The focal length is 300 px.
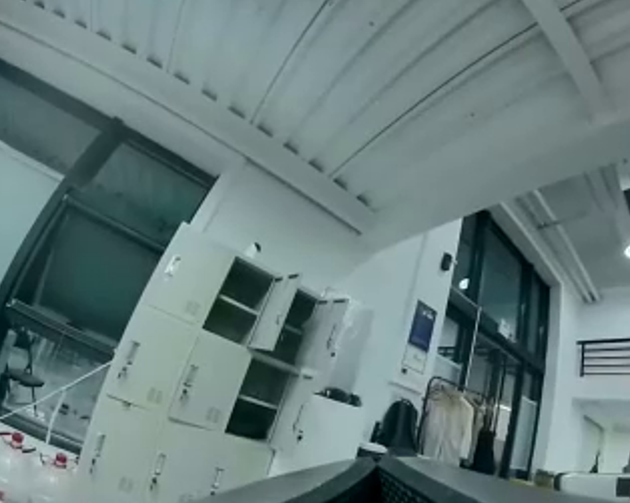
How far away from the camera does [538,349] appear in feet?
14.862

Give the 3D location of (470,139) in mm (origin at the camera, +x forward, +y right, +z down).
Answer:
(1706, 917, -724)

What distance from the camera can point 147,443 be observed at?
1.162m

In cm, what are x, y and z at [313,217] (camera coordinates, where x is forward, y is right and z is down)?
(252.4, -1.1, -28.0)

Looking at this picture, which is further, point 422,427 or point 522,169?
point 422,427

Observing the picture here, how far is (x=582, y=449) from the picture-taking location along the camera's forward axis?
4.056 meters

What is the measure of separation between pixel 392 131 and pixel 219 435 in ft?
6.679

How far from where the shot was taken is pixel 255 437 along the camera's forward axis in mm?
1527

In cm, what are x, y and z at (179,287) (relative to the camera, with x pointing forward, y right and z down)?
(146.5, -66.8, 16.0)

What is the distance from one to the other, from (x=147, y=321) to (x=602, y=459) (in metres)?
8.276

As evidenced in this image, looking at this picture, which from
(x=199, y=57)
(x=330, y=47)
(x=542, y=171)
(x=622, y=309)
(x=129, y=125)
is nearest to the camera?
(x=542, y=171)

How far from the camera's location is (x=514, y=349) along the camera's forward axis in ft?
12.983

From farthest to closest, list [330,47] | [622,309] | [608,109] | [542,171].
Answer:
[622,309]
[330,47]
[542,171]
[608,109]

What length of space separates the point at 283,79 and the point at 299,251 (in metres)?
1.199

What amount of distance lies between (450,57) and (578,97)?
0.686 m

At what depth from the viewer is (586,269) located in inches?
191.46

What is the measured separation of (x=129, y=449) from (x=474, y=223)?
475.5cm

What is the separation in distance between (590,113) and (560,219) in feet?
15.238

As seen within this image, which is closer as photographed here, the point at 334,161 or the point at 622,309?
the point at 334,161

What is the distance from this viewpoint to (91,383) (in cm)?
178.7

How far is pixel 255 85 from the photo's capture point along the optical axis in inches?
78.46

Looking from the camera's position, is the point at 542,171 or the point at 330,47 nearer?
the point at 542,171

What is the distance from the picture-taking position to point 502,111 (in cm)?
147.6
